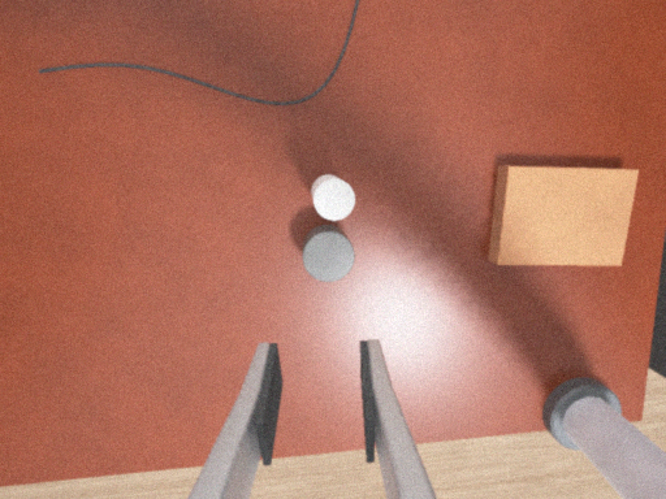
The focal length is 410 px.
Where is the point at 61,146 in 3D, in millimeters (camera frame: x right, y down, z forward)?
(-267, -102, 408)

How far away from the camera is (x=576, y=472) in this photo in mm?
1541

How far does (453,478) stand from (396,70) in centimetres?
153.4

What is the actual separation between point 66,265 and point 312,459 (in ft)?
4.116

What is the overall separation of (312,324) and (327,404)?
104 mm

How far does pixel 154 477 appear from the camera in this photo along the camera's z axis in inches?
55.61

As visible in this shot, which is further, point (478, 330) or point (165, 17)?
point (478, 330)

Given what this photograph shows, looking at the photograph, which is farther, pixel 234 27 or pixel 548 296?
pixel 548 296

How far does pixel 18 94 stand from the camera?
1.296ft

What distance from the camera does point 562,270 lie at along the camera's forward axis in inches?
18.78

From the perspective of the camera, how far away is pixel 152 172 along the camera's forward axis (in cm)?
42.0

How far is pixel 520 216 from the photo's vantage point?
0.433 m

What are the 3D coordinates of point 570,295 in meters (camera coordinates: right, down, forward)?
(0.277, 0.054, 0.485)

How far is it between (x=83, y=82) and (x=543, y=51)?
17.92 inches

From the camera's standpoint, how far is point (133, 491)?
4.654 ft

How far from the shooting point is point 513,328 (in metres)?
0.488
